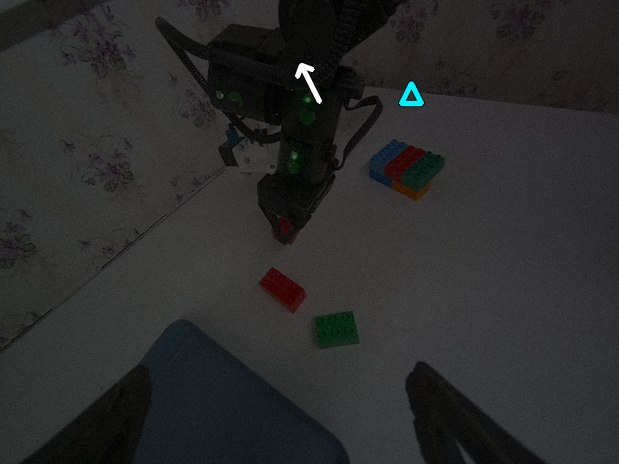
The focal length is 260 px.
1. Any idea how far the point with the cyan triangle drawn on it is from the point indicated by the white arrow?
0.538 m
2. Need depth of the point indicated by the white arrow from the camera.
0.193 m
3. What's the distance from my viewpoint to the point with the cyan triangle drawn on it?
0.636 m
